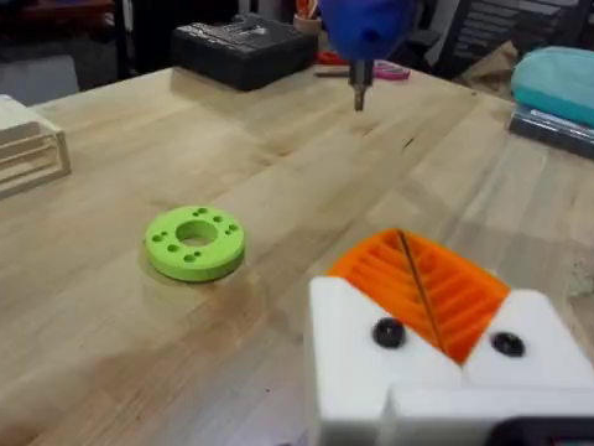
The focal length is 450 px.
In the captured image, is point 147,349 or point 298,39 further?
point 298,39

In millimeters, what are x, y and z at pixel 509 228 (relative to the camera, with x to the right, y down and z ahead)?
(245, 7, 524)

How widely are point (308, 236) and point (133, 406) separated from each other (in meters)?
0.233

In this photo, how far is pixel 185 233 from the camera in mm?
419

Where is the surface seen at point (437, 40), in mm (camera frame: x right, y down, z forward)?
(497, -647, 1612)

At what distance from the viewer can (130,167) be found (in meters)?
0.511

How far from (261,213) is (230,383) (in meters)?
0.205

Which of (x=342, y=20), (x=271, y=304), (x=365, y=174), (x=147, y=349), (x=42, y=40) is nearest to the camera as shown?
(x=342, y=20)

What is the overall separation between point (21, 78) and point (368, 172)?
1.285 metres

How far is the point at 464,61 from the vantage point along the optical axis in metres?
1.688

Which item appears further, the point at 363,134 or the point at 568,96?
the point at 568,96

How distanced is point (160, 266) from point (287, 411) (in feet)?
0.525

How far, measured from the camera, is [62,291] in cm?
35.5

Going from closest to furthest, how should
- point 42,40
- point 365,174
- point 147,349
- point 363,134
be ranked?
point 147,349 < point 365,174 < point 363,134 < point 42,40

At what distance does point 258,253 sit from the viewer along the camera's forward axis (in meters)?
0.426

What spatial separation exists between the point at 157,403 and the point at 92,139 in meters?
0.373

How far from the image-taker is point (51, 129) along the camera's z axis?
45.5 centimetres

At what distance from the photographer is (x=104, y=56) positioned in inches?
120.52

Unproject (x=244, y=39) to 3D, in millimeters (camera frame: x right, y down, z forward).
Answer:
(-89, -309, 761)

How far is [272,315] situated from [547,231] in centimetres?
35.8

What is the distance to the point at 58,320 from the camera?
0.334 meters

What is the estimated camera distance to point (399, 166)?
1.986 ft

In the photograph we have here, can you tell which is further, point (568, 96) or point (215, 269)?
point (568, 96)
